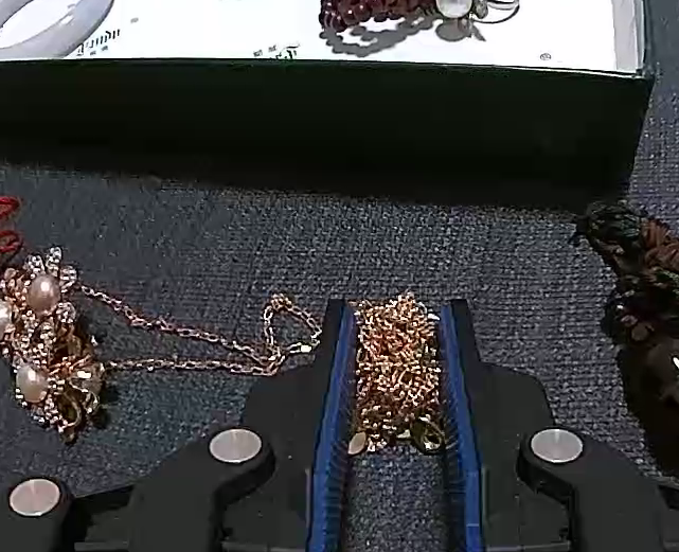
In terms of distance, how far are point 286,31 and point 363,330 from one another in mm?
113

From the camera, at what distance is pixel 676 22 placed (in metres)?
0.17

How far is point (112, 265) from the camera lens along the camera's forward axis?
16.3 centimetres

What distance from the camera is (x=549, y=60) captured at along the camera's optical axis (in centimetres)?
16.6

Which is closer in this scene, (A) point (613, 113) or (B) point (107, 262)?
(A) point (613, 113)

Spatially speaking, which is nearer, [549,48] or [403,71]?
[403,71]

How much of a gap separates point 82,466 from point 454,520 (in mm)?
81

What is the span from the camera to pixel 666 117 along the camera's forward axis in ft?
0.50

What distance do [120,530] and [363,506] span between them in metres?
0.06

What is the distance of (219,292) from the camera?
15.2 centimetres

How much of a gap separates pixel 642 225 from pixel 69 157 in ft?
0.53

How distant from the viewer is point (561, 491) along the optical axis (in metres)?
0.07

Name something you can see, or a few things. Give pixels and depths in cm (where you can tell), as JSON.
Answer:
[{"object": "bunched gold chain necklace", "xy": [394, 376]}, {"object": "pearl brooch", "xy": [43, 346], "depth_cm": 13.8}, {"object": "green box", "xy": [228, 110], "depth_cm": 15.5}, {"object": "white bangle", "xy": [39, 9]}]

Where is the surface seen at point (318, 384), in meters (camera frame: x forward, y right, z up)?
(0.096, -0.003, -0.016)

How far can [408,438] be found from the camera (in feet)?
0.41

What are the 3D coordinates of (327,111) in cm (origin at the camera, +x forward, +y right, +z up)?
(14.6, -0.3, 3.7)

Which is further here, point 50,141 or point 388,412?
point 50,141

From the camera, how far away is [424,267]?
5.70 inches
